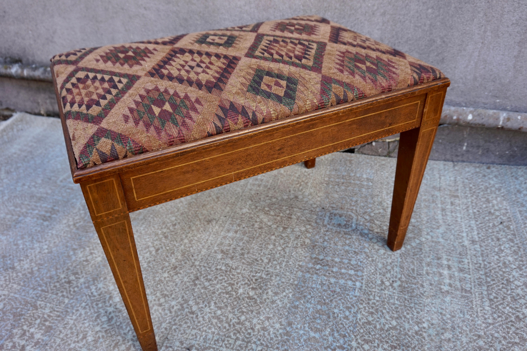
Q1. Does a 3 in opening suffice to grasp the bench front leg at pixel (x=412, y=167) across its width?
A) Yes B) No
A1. A

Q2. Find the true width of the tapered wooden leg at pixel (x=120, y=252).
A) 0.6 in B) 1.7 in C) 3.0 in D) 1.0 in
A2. B

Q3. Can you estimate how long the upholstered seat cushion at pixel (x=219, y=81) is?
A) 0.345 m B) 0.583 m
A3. B

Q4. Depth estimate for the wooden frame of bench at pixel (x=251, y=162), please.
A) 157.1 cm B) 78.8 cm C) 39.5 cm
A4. B

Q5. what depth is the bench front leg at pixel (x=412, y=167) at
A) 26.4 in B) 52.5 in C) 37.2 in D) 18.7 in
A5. C

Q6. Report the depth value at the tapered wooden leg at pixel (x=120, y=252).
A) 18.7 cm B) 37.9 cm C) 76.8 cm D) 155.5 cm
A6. C

